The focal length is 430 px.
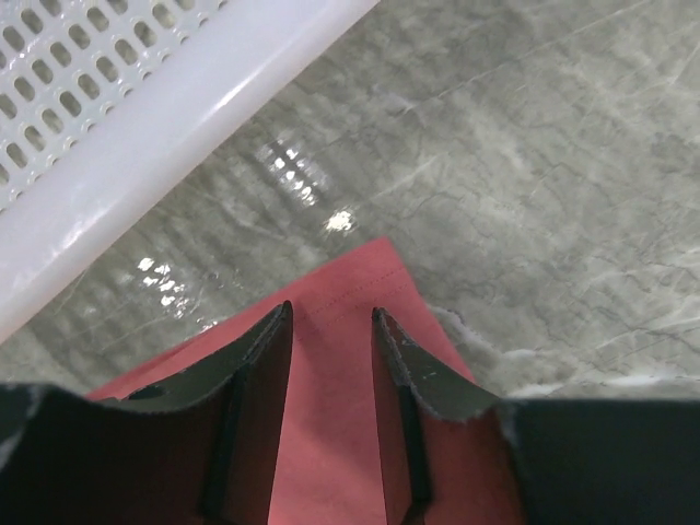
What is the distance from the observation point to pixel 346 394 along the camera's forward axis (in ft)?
0.55

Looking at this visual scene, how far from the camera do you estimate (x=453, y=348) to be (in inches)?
6.48

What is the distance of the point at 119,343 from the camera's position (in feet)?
0.56

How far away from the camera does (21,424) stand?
33 millimetres

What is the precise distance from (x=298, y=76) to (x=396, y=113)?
40 millimetres

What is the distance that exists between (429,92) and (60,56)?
0.14m

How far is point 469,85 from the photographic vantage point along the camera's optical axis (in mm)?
160

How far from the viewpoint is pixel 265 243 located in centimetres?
16.6

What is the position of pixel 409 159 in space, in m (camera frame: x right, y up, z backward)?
(0.023, 0.040, -0.162)

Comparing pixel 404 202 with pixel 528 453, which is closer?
pixel 528 453

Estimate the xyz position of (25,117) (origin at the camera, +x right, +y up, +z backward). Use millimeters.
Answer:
(-122, 56, -160)

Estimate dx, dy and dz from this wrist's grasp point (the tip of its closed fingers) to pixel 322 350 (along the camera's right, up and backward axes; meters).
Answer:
(-0.004, -0.015, -0.017)

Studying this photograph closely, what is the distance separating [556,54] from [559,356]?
0.375 ft

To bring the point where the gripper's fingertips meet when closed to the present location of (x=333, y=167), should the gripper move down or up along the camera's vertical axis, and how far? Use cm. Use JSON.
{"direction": "up", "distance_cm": 5.5}

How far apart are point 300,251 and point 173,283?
0.170 ft

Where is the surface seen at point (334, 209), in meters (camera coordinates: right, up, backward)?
(-0.005, 0.021, -0.164)

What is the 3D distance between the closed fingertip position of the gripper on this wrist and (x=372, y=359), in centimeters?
2.1

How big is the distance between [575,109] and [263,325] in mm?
138

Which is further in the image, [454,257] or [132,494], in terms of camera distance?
[454,257]

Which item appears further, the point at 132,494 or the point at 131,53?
the point at 131,53

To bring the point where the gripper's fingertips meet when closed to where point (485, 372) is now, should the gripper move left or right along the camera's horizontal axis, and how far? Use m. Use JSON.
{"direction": "right", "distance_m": 0.059}

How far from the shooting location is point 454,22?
15.9 centimetres

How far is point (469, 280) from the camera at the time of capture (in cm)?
16.4

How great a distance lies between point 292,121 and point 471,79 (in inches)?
2.74

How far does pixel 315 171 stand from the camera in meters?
0.16
